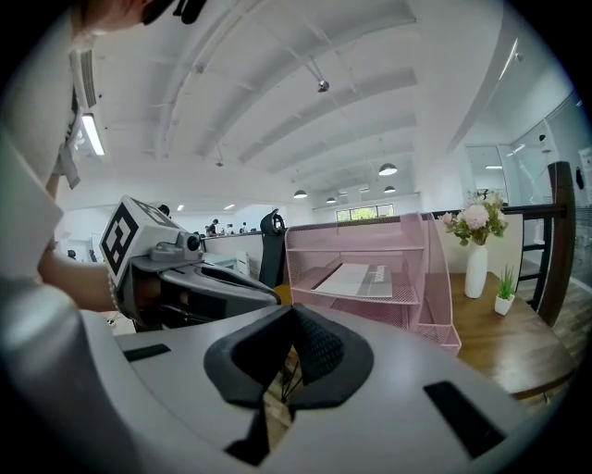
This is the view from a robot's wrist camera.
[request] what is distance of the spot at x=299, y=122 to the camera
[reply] 116.5 in
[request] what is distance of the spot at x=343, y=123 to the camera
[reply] 116.4 in
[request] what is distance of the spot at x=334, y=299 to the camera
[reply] 9.8 in
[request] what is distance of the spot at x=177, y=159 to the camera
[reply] 127.9 in
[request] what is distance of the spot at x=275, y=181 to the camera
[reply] 222.5 in
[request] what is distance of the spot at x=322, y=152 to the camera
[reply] 159.7 in
